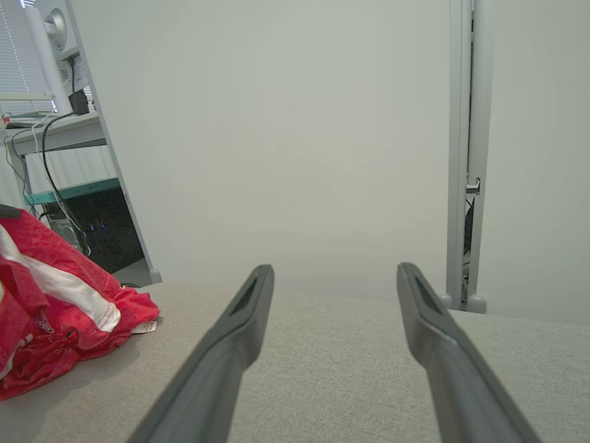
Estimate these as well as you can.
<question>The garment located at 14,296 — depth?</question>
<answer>Roughly 32.8 centimeters.</answer>
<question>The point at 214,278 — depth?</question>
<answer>Roughly 97.3 centimeters.</answer>
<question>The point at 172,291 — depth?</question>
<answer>Roughly 61.1 centimeters.</answer>
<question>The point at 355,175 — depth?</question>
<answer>Roughly 66.7 centimeters.</answer>
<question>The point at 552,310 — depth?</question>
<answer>Roughly 56.0 centimeters.</answer>
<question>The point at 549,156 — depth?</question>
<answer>Roughly 48.7 centimeters.</answer>
